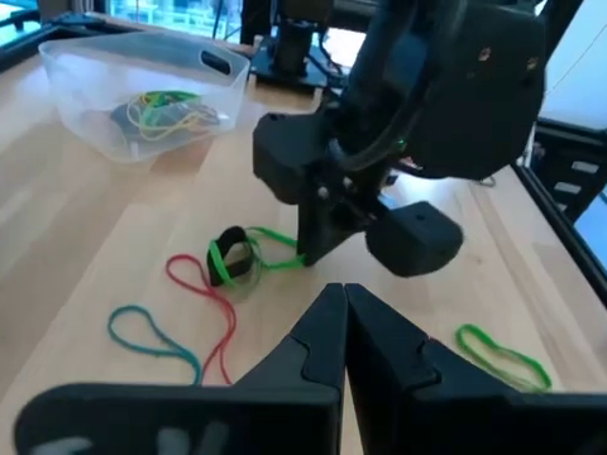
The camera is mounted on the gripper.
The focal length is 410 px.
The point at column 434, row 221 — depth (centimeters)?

approx. 28.0 cm

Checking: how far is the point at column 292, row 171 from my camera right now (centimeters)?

approx. 24.5 cm

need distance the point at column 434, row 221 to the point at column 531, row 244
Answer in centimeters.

approx. 24.6 cm

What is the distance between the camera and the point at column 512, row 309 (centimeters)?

approx. 37.2 cm

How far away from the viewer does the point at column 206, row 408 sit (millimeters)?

approx. 34 mm

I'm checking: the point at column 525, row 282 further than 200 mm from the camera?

yes

